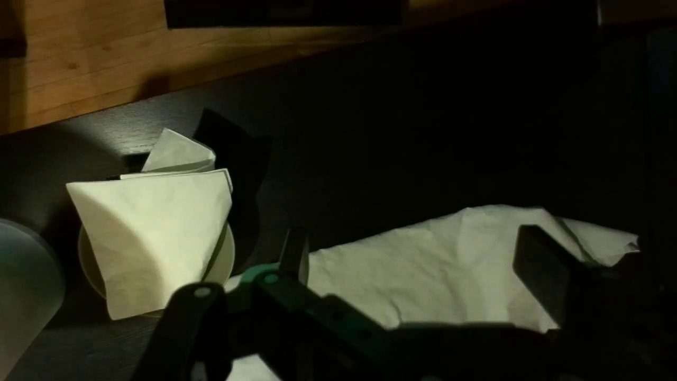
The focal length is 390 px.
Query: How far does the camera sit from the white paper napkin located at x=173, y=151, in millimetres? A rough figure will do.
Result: 406
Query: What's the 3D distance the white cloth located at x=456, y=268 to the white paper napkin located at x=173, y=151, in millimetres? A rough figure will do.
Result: 407
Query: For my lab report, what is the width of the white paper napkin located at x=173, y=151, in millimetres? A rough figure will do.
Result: 39
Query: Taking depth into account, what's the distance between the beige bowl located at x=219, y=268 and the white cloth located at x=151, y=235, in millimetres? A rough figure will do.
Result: 87
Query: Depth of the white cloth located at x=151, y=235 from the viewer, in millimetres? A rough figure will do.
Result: 422
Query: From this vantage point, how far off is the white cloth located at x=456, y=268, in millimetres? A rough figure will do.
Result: 563
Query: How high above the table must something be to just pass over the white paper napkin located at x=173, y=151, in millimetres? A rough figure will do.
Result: 85
